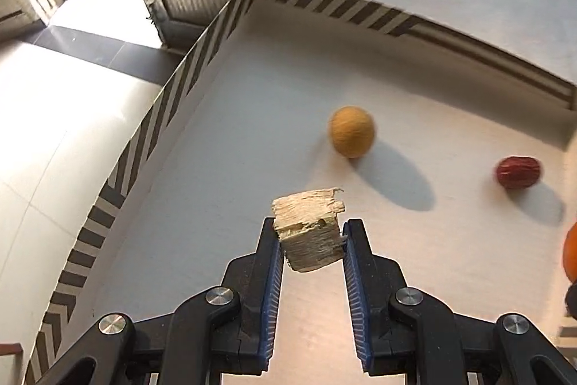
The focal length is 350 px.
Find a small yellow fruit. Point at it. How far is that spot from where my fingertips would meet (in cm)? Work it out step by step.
Where the fingertips would meet: pixel (310, 239), depth ≈ 13.1 cm
Small yellow fruit: pixel (351, 131), depth ≈ 16.4 cm
Ahead = object depth - fingertip depth = 16.4 - 13.1 = 3.3 cm
Right of the fingertips ≈ 1.9 cm
Down from the fingertips ≈ -4.2 cm
Distance = √(ahead² + right² + down²) = √(3.3² + 1.9² + (-4.2)²) = 5.7 cm
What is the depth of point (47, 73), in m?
1.175
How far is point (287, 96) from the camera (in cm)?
19.3
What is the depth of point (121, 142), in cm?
104.8
